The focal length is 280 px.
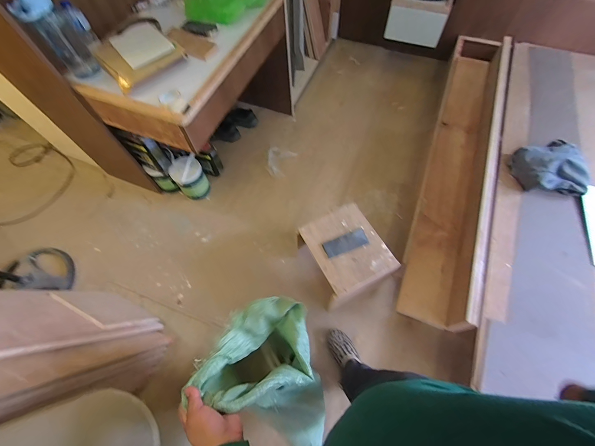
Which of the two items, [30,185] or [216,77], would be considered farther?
[30,185]

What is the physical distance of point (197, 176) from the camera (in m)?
1.523

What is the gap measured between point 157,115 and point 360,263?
0.964m

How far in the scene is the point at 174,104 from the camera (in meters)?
0.993

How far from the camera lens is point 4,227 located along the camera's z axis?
1.558 meters

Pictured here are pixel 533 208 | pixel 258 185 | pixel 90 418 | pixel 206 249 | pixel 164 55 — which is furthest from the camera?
pixel 258 185

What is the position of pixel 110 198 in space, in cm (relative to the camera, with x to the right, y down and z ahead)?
(-109.6, -14.1, 161.8)

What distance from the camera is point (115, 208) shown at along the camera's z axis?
1.597 metres

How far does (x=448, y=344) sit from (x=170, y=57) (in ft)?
5.363

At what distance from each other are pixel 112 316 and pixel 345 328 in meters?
1.065

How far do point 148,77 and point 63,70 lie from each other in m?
0.303

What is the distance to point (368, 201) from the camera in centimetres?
150.5

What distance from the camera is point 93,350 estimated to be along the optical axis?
3.162 ft

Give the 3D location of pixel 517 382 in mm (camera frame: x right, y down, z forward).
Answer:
(788, 573, 988)

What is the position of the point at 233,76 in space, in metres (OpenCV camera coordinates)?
(-0.272, -0.622, 1.167)

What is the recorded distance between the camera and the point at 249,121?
1.792 meters

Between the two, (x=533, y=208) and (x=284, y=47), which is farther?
(x=284, y=47)

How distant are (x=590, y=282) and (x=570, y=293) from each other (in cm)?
9.5

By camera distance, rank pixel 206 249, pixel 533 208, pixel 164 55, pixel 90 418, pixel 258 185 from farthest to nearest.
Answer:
pixel 258 185, pixel 206 249, pixel 533 208, pixel 164 55, pixel 90 418

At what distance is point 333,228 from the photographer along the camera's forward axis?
119.8cm

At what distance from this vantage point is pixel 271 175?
1.688 meters

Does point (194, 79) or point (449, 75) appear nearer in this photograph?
point (194, 79)

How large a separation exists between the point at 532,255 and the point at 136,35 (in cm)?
181.6
